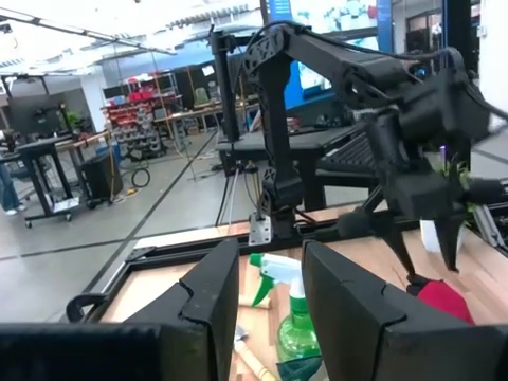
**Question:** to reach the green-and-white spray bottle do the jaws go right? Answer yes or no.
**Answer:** yes

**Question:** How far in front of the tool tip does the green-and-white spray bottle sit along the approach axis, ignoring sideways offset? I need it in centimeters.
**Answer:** 23.3 centimetres

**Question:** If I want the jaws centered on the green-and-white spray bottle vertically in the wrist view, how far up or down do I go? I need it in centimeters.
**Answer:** 25.9 centimetres down

